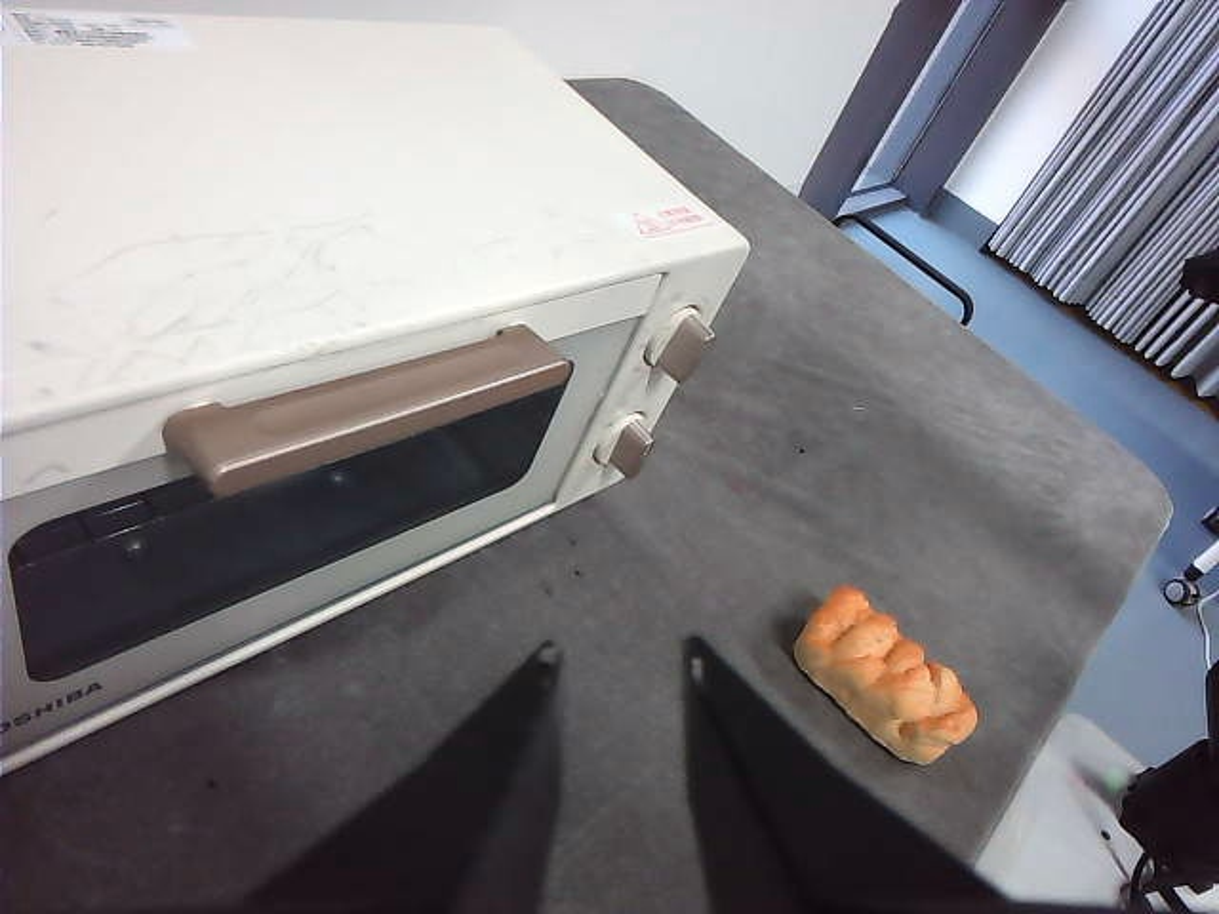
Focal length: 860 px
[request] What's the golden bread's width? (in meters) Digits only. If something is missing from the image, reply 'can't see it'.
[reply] 0.058
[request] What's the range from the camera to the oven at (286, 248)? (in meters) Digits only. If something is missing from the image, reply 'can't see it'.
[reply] 0.287
